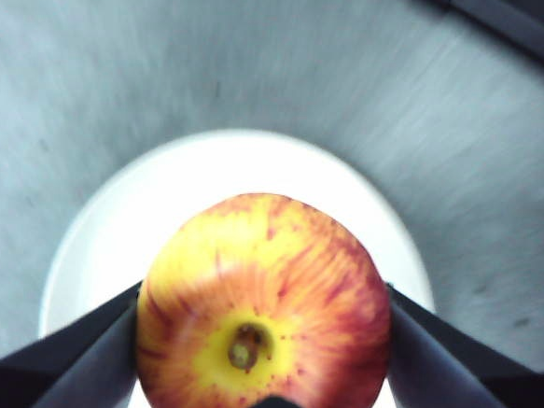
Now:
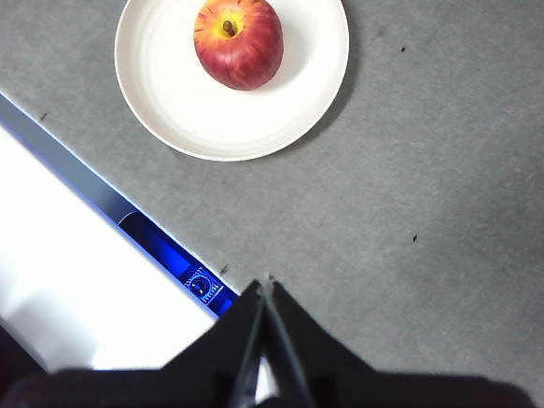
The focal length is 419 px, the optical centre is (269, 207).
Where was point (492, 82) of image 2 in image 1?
out of view
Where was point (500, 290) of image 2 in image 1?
out of view
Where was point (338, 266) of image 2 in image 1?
out of view
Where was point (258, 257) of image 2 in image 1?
out of view
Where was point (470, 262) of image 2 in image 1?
out of view
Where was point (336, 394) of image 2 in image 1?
on the gripper
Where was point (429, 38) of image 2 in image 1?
out of view
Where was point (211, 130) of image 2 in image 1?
out of view
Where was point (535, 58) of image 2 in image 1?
out of view
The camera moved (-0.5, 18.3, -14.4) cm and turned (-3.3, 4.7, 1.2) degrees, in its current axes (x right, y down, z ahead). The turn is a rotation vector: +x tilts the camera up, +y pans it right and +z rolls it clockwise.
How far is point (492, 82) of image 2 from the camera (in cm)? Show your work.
Match in image 1: out of view, so can't triangulate
Depth ~ 36.0 cm
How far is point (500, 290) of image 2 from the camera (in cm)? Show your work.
Match in image 1: out of view, so can't triangulate
Depth ~ 34.0 cm
